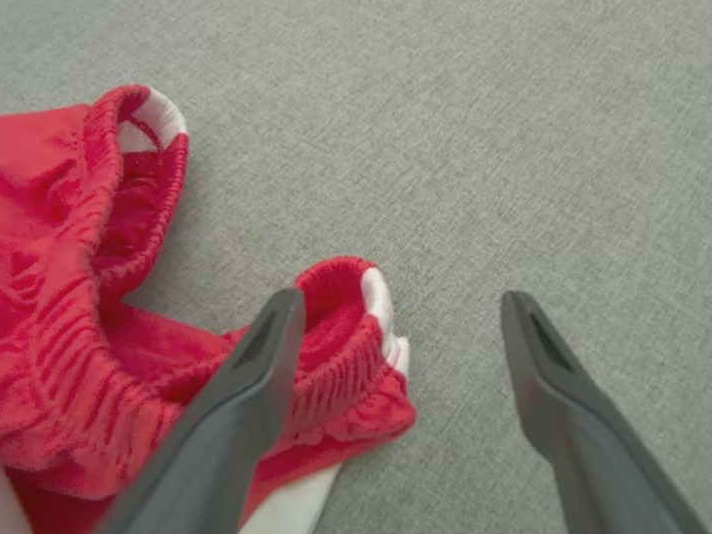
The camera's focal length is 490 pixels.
At what distance from the camera does the spot at pixel x=524, y=241 appear? I need it in inches.
Close to 6.4 inches.
From the camera, how far is the spot at pixel x=318, y=497? I need it in inches.
About 5.0 inches from the camera.
Please report the distance between the lens and the spot at pixel x=426, y=452. I need it in inches.
Roughly 5.3 inches from the viewpoint.
The spot at pixel x=54, y=176 further away than the spot at pixel x=563, y=125?
no
